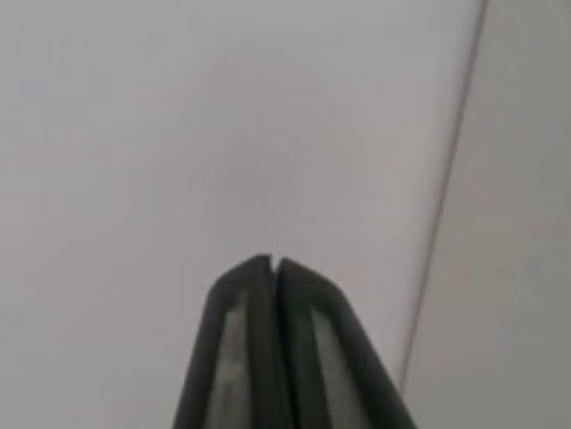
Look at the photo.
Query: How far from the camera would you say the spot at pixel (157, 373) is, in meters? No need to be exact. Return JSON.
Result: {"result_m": 0.71}
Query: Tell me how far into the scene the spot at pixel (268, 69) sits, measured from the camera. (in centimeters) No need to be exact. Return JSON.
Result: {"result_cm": 57}
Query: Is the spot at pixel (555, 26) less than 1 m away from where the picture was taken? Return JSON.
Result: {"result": true}
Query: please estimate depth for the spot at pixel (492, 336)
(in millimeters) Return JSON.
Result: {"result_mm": 515}
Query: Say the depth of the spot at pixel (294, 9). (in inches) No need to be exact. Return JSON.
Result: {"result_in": 21}
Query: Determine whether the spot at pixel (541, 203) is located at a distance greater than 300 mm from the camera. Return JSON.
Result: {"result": true}
